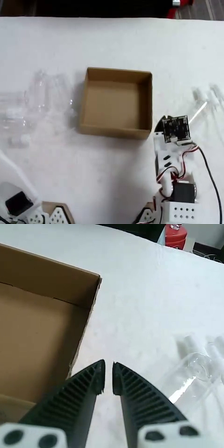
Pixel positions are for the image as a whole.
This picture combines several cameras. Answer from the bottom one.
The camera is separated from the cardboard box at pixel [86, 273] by 23 cm.
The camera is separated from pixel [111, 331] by 25 cm.
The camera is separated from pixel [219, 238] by 199 cm.
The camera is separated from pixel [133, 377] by 12 cm.
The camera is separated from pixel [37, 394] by 19 cm.
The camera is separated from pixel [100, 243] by 37 cm.
